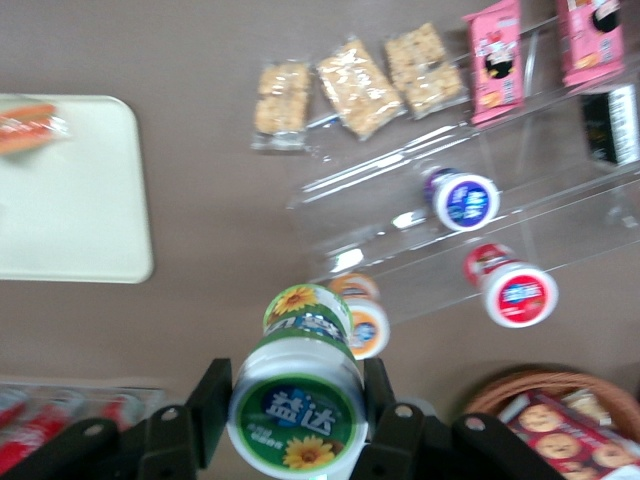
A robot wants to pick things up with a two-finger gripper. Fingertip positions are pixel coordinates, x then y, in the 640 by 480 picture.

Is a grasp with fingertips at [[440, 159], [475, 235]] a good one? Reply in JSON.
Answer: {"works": true}

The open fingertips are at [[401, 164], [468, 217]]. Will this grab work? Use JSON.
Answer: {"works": false, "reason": "finger_hits_object"}

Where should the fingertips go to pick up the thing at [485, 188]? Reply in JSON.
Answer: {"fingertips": [[438, 230], [479, 165]]}

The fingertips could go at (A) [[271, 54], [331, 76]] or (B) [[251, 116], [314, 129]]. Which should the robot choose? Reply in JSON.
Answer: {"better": "B", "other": "slips"}

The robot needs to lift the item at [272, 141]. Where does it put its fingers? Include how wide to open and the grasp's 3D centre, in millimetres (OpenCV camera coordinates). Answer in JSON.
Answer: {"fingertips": [[251, 102], [316, 108]], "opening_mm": 82, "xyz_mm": [-52, -172, 490]}

